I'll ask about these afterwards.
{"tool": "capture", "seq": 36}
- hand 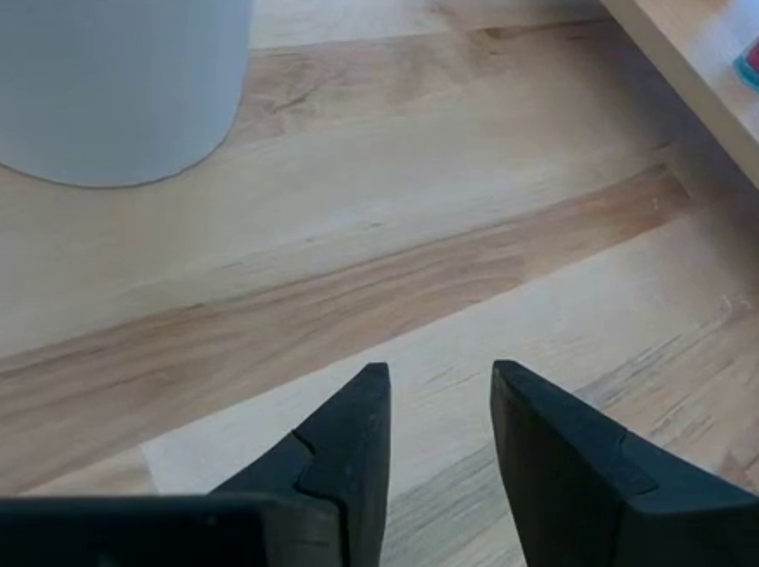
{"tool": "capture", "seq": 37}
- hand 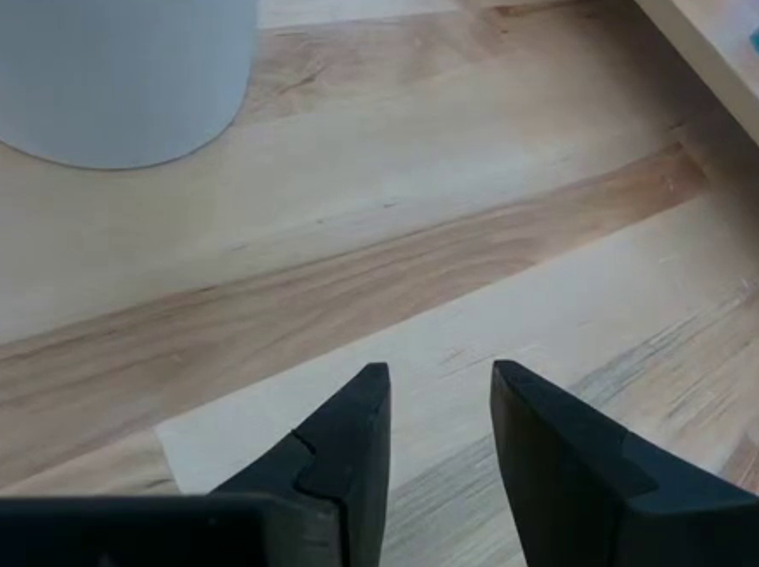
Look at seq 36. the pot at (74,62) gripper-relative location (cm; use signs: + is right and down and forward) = [-8.2, -6.1, +3.9]
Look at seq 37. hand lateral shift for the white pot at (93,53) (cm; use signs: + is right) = -7.8
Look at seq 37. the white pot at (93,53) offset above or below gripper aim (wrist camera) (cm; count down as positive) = -6.3
